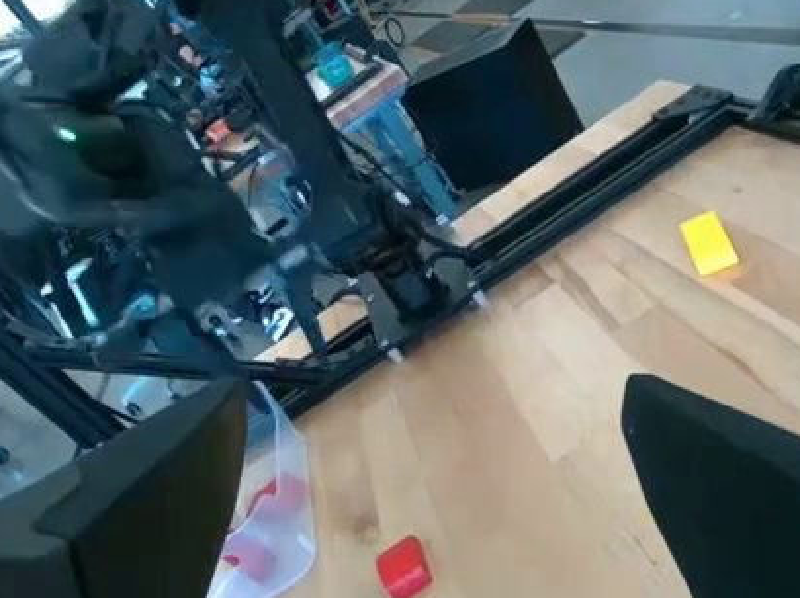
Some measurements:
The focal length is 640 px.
Please work out how wide the red block located at column 403, row 571 is.
about 3.3 centimeters
Give the 3D distance separating the small yellow plastic block located at column 709, row 245 and the red block located at column 403, row 571.
about 34.4 centimeters
between the small yellow plastic block located at column 709, row 245 and the red block located at column 403, row 571 which is further from camera
the small yellow plastic block
